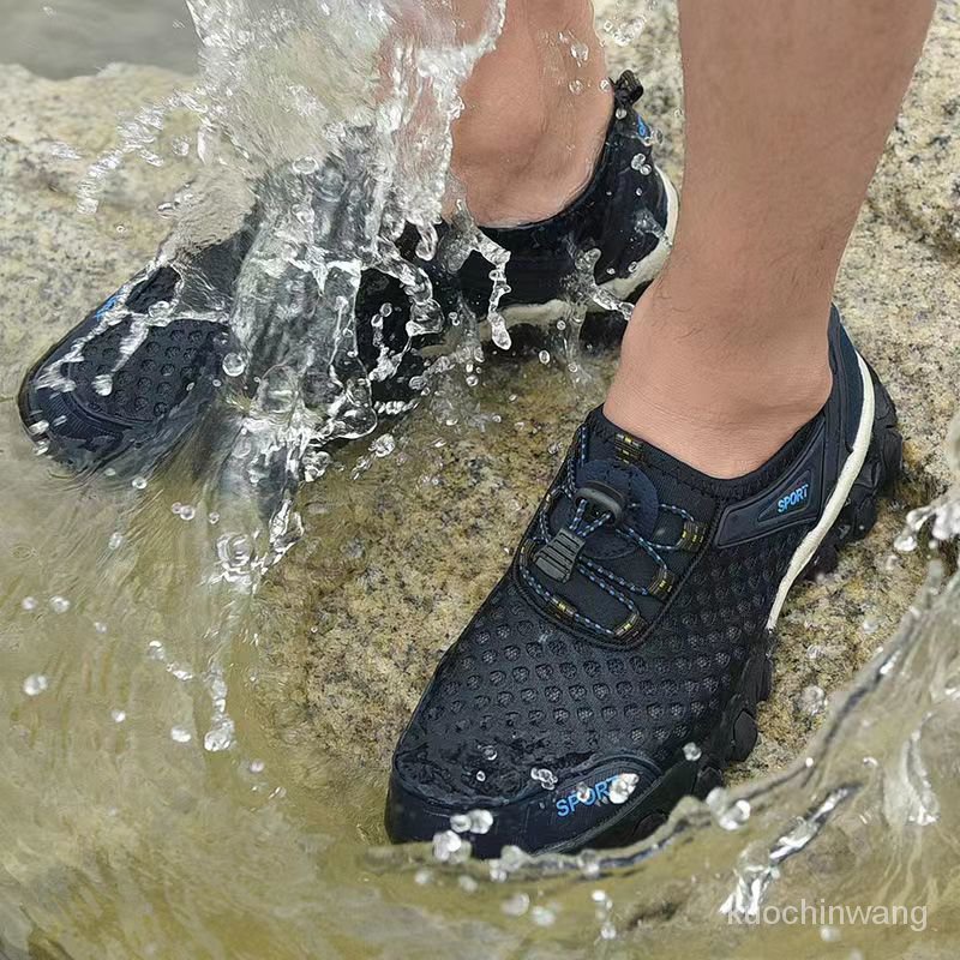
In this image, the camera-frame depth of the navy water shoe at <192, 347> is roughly sixty-three centimetres.
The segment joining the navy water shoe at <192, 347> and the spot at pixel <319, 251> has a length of six centimetres.
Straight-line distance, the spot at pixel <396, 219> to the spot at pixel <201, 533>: fourteen centimetres.
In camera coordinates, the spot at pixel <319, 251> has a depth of sixty-two centimetres.
